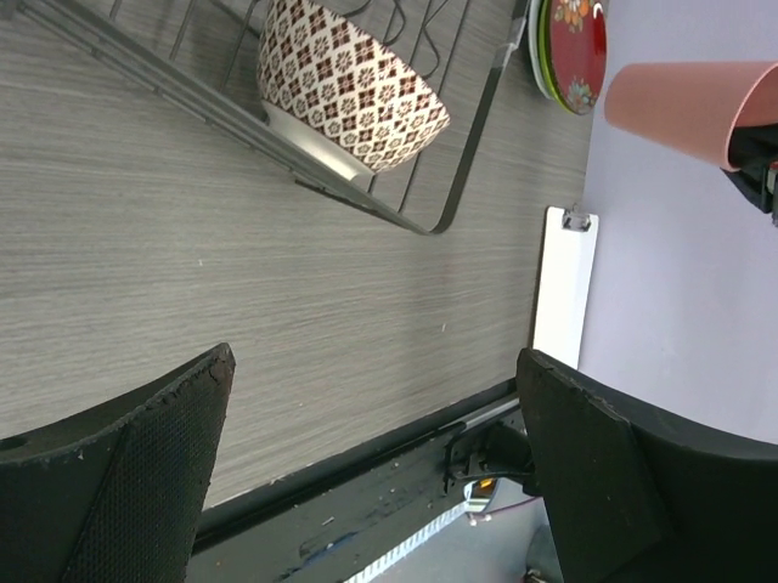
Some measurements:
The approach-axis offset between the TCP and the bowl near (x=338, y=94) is 0.134 meters.
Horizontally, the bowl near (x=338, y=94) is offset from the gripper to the left.
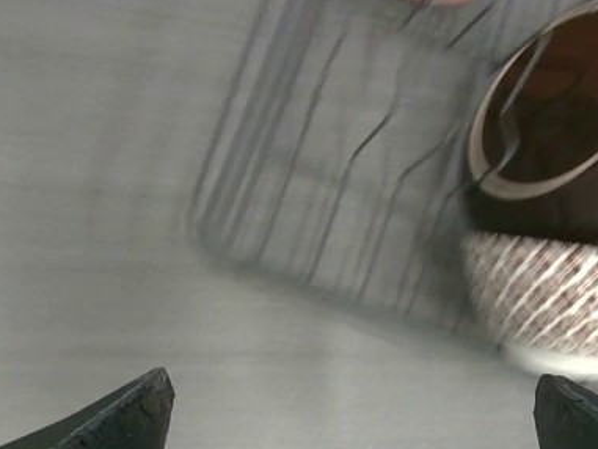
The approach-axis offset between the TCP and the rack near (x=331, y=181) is 0.214 meters.
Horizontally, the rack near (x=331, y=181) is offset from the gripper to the left.
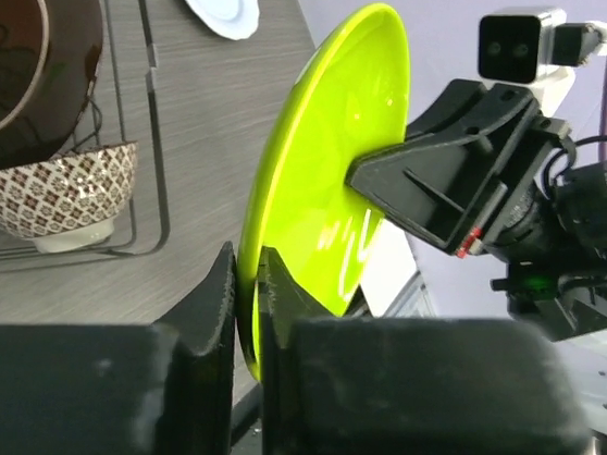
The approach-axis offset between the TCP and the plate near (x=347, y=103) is 0.074 meters.
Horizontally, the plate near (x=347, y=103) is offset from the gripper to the right.
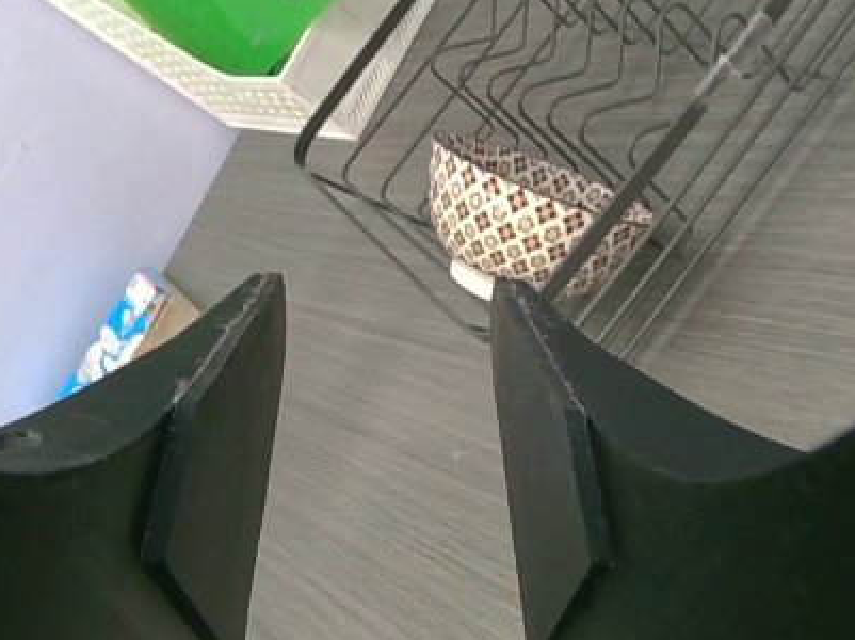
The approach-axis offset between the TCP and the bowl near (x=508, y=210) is 0.143 meters.
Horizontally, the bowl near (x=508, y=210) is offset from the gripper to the right.
